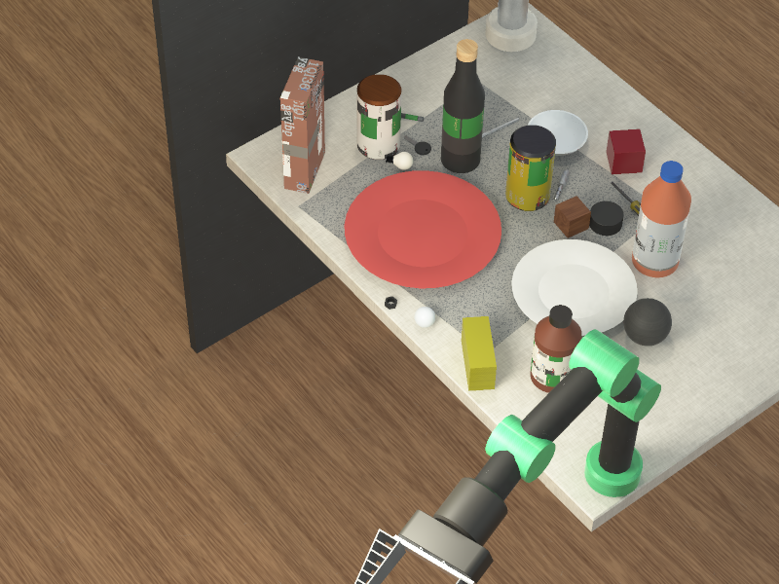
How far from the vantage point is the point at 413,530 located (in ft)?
7.120

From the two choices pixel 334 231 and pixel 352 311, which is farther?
pixel 352 311

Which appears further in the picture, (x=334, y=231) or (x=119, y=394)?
(x=119, y=394)

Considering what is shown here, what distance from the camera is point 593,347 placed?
86.35 inches

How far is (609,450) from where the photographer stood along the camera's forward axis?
240.9cm

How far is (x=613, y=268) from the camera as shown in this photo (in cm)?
269.7

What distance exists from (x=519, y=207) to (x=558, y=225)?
6.4 cm

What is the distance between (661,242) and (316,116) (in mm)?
531

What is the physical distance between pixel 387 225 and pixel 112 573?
0.802 m

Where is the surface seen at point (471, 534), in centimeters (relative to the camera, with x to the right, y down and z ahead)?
(9.4, 27.7, 214.4)

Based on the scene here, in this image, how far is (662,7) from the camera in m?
4.005

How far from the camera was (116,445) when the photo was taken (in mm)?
3266

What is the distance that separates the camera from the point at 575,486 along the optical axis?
8.109ft

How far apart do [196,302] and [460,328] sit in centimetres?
78.8

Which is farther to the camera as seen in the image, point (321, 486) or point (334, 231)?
point (321, 486)

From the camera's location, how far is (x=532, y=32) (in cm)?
298.2

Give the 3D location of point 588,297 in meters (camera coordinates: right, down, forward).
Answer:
(0.283, 0.008, 2.671)
